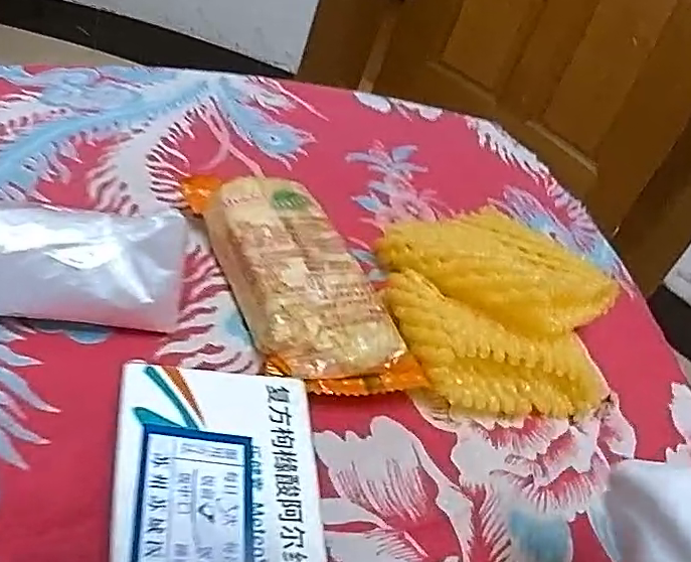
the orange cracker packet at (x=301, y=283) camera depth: 196 mm
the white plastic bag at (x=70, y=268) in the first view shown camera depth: 164 mm
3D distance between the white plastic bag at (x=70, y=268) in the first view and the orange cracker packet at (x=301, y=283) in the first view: 71 mm
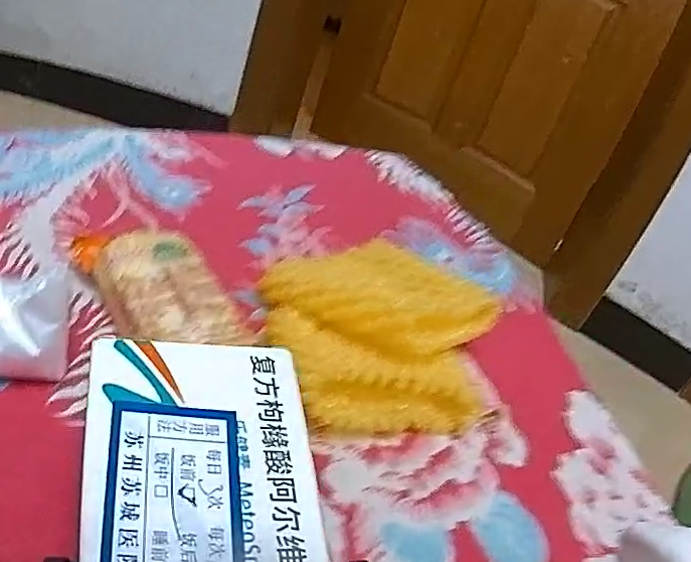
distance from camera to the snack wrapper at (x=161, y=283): 221 mm
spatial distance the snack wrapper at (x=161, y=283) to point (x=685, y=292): 1450 mm
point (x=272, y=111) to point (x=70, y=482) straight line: 1376 mm
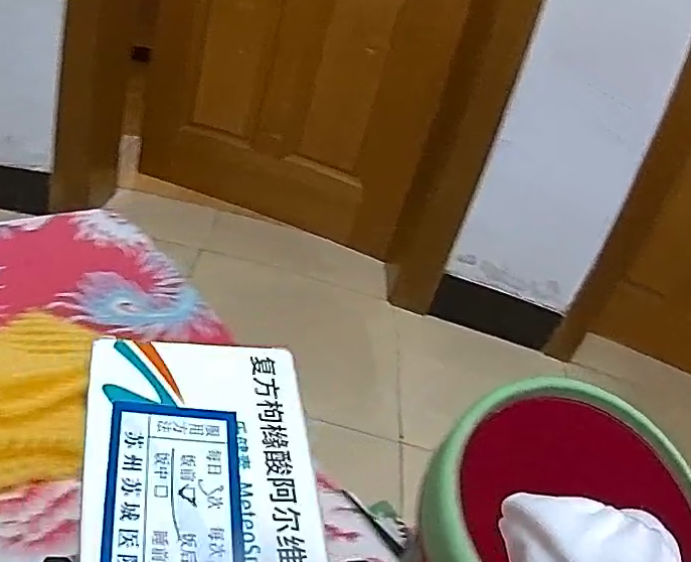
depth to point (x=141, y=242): 423 mm
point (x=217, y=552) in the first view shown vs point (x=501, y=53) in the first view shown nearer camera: Point (x=217, y=552) in the first view shown
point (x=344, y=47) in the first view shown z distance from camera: 1380 mm
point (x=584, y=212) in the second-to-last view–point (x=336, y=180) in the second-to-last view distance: 1277 mm
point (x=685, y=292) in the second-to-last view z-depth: 1357 mm
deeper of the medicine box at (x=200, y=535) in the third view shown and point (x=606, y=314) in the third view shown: Point (x=606, y=314) in the third view shown
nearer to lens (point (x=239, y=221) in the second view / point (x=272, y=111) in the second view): Point (x=239, y=221) in the second view
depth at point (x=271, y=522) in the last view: 114 mm
